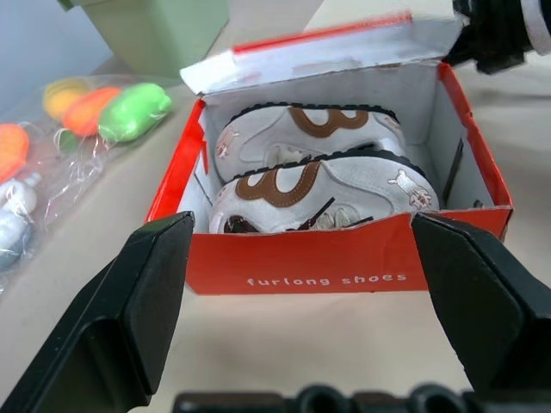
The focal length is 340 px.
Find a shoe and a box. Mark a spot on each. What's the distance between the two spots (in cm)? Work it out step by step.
Shoe: at (269, 137), depth ≈ 26.3 cm
Box: at (381, 62), depth ≈ 24.6 cm
Offset in the image plane ≈ 9.8 cm
Depth offset = 26.3 - 24.6 = 1.7 cm
Distance = √(offset in the image plane² + depth offset²) = √(9.8² + 1.7²) = 9.9 cm
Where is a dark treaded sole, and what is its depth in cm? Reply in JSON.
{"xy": [370, 107], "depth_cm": 25.7}
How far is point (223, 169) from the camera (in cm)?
28.1
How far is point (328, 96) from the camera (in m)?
0.27
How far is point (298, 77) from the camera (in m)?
0.26
